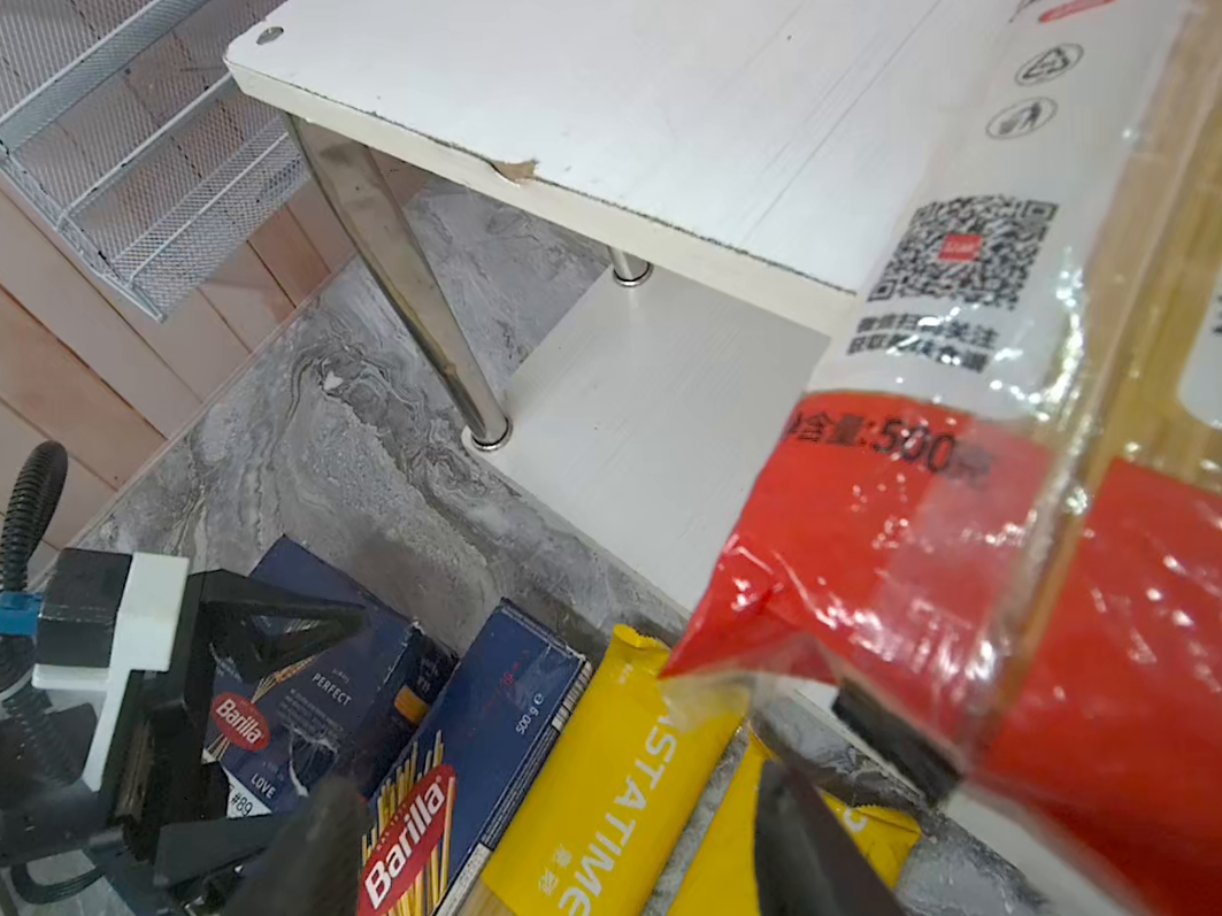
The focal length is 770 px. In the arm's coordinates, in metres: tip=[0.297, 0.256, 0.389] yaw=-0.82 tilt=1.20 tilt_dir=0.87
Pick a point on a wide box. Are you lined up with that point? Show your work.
Wide box: pixel (330, 692)
Spot straight below the gripper: (533, 816)
Error right in the picture ≈ -0.218 m
Error up in the picture ≈ 0.142 m
Picture right, in the arm's axes = (cos(yaw), sin(yaw)) = (cos(-0.82), sin(-0.82)) = (0.682, -0.731)
Picture up, in the arm's axes = (-sin(yaw), cos(yaw)) = (0.731, 0.682)
Move = error right × picture right + error up × picture up = -0.218 × (0.682, -0.731) + 0.142 × (0.731, 0.682) = (-0.045, 0.256) m
New position = tip + move = (0.297, 0.256) + (-0.045, 0.256) = (0.252, 0.512) m
Distance to move = √((-0.045)² + 0.256²) = 0.260 m
Lined up (within 0.02 m)? 0.260 ≥ 0.02, so no
